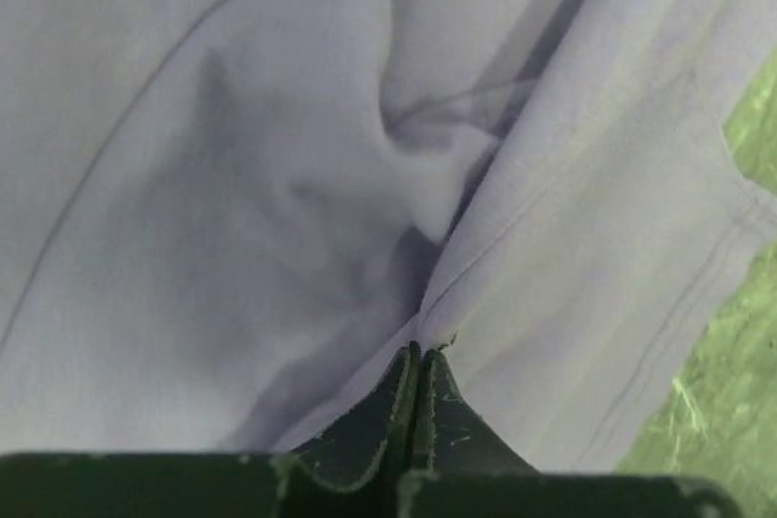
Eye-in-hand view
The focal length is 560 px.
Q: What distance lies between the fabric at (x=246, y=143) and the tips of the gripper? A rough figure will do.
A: 7 centimeters
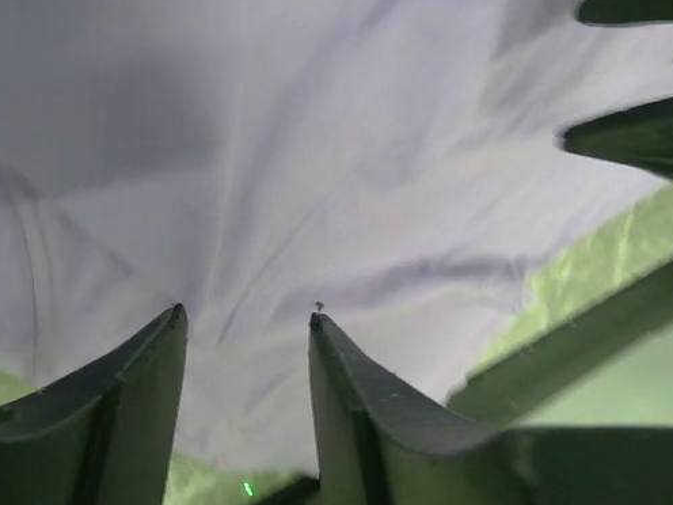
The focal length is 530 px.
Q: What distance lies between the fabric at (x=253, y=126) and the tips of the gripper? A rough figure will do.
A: 9 centimeters
